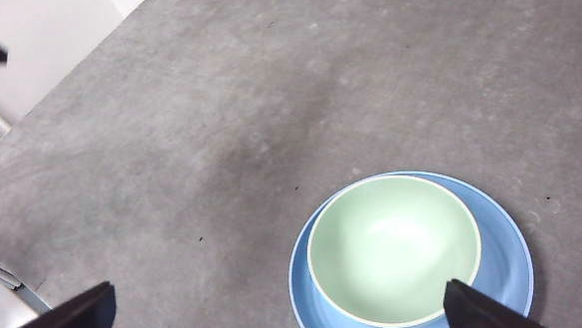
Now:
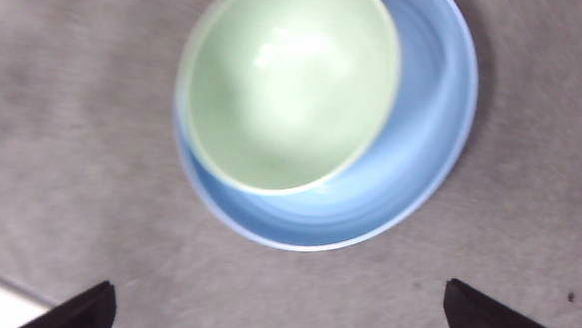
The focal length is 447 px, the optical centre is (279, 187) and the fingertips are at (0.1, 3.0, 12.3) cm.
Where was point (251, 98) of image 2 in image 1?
[352, 254]
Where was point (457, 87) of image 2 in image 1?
[516, 296]
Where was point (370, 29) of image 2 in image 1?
[460, 237]
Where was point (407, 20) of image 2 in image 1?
[484, 239]
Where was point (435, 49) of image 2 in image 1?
[502, 265]
